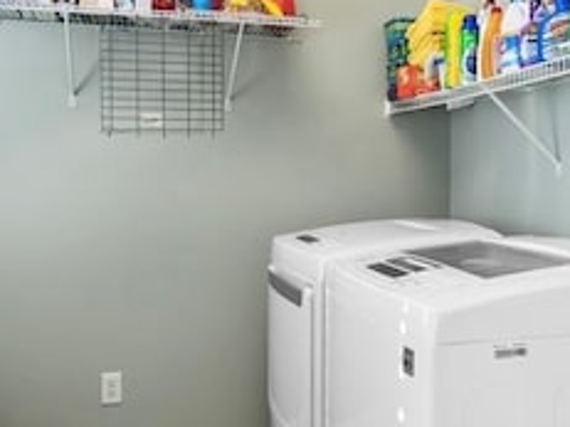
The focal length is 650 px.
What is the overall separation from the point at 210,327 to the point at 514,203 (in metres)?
1.17

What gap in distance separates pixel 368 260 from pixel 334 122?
40.0 inches

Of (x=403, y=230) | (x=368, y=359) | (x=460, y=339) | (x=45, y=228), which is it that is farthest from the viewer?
(x=45, y=228)

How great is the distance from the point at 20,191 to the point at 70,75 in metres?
0.44

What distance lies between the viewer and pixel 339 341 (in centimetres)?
152

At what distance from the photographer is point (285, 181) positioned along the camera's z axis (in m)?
2.45

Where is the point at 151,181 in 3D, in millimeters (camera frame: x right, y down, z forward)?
(-474, -124, 2376)

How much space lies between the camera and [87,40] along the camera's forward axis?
228cm

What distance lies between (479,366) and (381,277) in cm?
31

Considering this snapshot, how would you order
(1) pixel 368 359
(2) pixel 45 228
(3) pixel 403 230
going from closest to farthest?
(1) pixel 368 359, (3) pixel 403 230, (2) pixel 45 228

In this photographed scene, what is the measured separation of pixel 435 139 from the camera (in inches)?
100

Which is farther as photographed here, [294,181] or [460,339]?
[294,181]

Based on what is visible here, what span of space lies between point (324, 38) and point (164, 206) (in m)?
0.86

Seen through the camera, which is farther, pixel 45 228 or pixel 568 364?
pixel 45 228

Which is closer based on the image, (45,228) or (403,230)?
(403,230)

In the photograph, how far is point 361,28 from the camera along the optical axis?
245cm

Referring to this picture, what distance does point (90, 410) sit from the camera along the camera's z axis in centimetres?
240

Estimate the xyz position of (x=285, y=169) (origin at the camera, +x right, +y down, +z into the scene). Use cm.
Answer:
(1, -17, 245)

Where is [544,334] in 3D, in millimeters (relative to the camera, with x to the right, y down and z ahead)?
(456, 208, 1141)

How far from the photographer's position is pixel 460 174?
2.47 metres

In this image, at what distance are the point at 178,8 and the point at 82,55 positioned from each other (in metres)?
0.41

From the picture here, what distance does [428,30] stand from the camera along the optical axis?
2.08 meters

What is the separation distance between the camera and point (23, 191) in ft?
7.58
